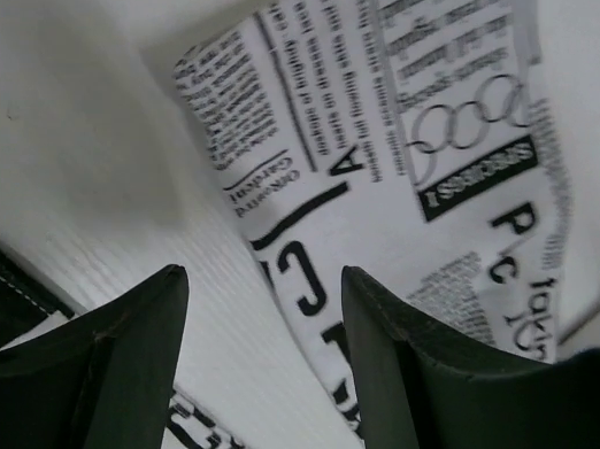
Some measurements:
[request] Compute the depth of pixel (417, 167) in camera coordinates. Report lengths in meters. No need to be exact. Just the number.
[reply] 0.19
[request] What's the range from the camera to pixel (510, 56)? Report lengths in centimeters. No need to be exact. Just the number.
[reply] 18
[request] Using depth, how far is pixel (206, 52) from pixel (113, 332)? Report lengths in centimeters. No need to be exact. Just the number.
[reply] 9
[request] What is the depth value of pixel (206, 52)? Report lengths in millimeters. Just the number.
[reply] 139
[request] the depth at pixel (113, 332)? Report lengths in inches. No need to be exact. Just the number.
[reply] 3
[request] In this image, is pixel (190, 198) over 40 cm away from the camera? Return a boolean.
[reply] false
